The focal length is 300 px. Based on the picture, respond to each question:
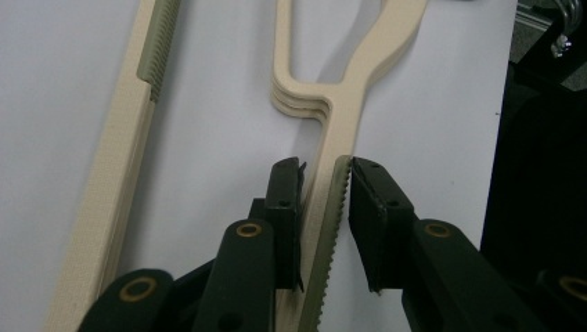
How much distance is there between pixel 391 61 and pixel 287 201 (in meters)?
0.09

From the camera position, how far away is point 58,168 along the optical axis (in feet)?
0.36

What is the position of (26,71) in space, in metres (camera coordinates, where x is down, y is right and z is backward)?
(-0.038, -0.107, -0.120)

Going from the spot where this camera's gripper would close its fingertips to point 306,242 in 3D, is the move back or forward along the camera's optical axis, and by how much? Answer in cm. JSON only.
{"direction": "back", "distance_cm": 2.8}

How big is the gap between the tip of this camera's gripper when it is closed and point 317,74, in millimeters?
52

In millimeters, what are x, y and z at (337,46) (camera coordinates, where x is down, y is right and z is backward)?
(-55, 20, -138)

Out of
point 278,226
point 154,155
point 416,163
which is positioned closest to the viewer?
point 278,226

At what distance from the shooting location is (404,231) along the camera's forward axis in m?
0.07

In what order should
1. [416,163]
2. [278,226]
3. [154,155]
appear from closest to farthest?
1. [278,226]
2. [154,155]
3. [416,163]

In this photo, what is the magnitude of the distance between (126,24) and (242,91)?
0.06m

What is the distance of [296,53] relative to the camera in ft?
0.44

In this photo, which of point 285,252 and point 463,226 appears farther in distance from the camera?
point 463,226

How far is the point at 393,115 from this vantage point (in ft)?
0.42

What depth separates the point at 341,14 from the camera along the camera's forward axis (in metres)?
0.14

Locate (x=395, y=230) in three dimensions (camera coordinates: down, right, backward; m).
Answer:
(0.015, 0.023, -0.068)

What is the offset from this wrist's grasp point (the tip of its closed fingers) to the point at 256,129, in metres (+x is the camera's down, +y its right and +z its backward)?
(-0.022, -0.025, -0.008)

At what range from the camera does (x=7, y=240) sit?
0.328ft

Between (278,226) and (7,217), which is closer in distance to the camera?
(278,226)

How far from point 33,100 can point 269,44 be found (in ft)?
0.32

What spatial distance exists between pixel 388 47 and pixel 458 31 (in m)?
0.06

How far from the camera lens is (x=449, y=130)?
0.13 meters

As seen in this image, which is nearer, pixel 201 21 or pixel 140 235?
pixel 140 235

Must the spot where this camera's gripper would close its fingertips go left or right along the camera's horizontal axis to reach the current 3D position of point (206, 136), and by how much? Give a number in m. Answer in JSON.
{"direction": "left", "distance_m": 0.044}

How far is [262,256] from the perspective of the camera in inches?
2.29

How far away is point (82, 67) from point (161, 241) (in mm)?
85

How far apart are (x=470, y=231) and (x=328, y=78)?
0.275 ft

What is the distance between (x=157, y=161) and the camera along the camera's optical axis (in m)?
0.10
